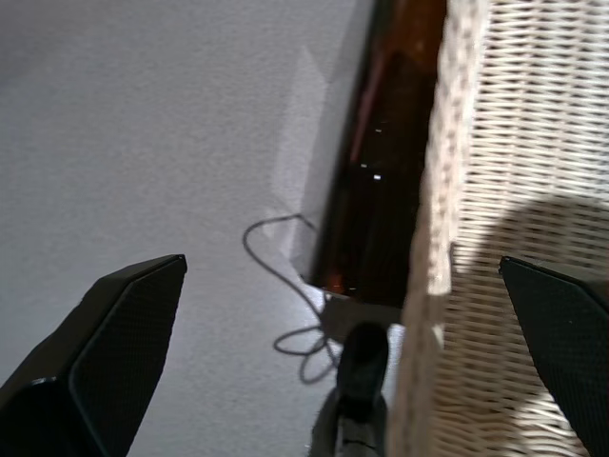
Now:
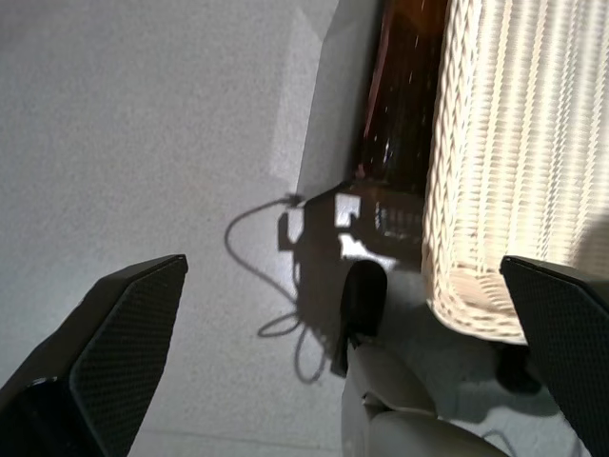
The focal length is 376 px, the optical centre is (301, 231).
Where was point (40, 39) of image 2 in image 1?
[44, 75]
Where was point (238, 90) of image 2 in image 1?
[236, 132]
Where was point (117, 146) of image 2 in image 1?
[110, 185]
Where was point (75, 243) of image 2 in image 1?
[61, 283]
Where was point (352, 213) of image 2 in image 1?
hidden
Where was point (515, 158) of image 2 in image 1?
hidden
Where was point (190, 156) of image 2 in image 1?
[183, 199]
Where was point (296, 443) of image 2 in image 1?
out of view
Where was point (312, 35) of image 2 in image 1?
[318, 76]
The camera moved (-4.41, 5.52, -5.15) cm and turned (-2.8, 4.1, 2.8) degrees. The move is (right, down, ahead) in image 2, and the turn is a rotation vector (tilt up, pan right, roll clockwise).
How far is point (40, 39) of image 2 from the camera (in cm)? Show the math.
Same point in image 1: (44, 75)
Lens distortion: small
Corrected for the turn = (44, 75) rotated by (2.8, -4.1, -2.8) degrees = (-12, 58)
Disparity in x = -12 - 40 = -52 px
Pixels from centre = -12 - 301 = -313 px
Depth = (focal length * move right - pixels from centre * move ahead) / disparity = (376 * (-4.41) - (-313) * (-5.15)) / (-52) = (-1658.16 - 1611.95) / (-52) = -3270.11 / (-52) = 62.9 cm
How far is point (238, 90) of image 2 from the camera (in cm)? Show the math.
Same point in image 1: (236, 132)
Lens distortion: small
Corrected for the turn = (236, 132) rotated by (2.8, -4.1, -2.8) degrees = (201, 114)
Disparity in x = 201 - 238 = -37 px
Pixels from centre = 201 - 301 = -100 px
Depth = (focal length * move right - pixels from centre * move ahead) / disparity = (376 * (-4.41) - (-100) * (-5.15)) / (-37) = (-1658.16 - 515) / (-37) = -2173.16 / (-37) = 58.7 cm
